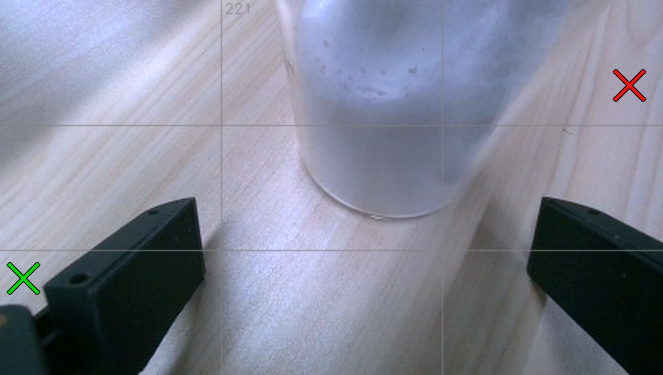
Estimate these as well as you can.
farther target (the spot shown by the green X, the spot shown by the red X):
The spot shown by the red X
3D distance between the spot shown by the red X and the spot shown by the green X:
239 millimeters
